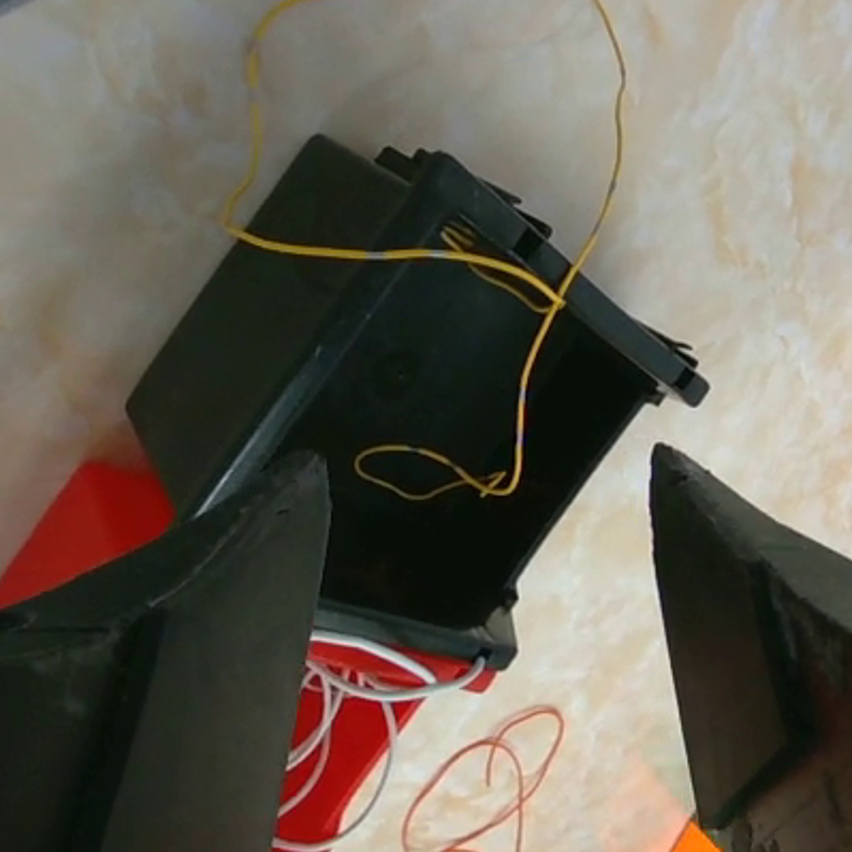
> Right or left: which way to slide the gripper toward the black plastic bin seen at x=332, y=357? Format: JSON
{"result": "left"}
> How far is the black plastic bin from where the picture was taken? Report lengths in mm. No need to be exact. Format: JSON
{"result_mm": 187}
